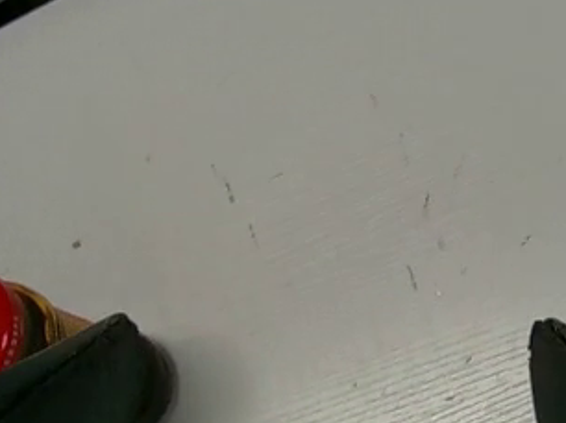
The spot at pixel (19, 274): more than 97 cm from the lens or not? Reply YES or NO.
NO
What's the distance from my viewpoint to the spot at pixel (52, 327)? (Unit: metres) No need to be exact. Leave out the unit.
0.34
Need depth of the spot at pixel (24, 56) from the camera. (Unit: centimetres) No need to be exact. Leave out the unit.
58
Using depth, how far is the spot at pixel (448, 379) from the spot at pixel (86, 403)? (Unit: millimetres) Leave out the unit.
270
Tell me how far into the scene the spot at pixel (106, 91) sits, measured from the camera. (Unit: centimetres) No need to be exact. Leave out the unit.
54
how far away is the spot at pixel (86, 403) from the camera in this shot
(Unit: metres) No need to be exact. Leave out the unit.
0.12
